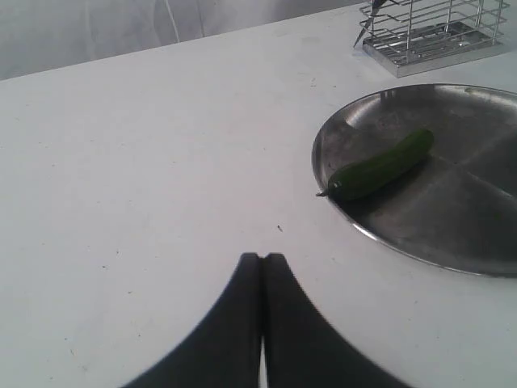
sideways offset of the round steel plate @ [453, 217] from fingertips (m; positive means right)	0.149
the green chilli vegetable @ [380, 166] lateral displacement from the jaws (m; positive means right)	0.100
fingertip approach distance the green chilli vegetable @ [380, 166] (m)	0.210
fingertip approach distance the round steel plate @ [453, 217] (m)	0.176
